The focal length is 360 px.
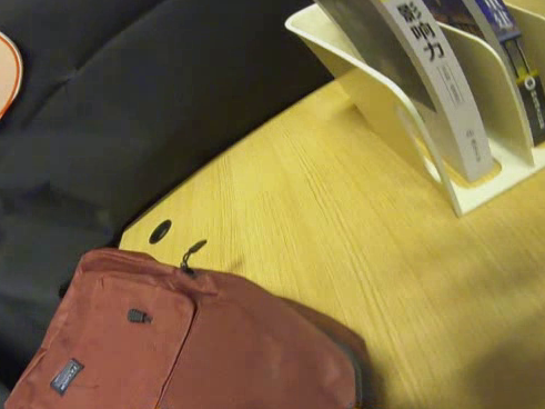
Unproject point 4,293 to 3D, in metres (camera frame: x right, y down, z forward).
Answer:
(-0.597, 0.192, 0.606)

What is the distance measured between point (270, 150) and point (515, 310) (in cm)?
45.1

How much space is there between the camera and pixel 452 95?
0.235 m

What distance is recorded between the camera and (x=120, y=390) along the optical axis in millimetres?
263

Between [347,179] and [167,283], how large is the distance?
23.4 cm

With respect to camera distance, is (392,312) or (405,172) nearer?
(392,312)

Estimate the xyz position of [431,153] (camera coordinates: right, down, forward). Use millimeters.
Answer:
(114, -47, 240)

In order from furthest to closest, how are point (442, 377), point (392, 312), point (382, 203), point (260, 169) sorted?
point (260, 169)
point (382, 203)
point (392, 312)
point (442, 377)

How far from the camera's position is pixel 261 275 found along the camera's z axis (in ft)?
1.203

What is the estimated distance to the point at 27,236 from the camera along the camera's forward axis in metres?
0.669

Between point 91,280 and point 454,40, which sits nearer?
point 454,40

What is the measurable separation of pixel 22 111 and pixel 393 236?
0.619 m

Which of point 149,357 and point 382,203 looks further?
point 382,203

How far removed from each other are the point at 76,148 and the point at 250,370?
569 millimetres

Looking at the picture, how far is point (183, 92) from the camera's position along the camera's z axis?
0.565m

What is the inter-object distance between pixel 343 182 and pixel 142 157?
0.406 meters

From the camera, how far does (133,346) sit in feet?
0.968

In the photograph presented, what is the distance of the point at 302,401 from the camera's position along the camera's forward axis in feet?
0.566

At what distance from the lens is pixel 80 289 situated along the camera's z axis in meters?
0.396

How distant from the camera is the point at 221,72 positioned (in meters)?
0.559

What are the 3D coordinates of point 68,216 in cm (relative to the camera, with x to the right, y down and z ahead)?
(-44.8, 0.9, 69.7)

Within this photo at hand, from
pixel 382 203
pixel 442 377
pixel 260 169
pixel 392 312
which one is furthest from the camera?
pixel 260 169

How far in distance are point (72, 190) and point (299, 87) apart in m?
0.495
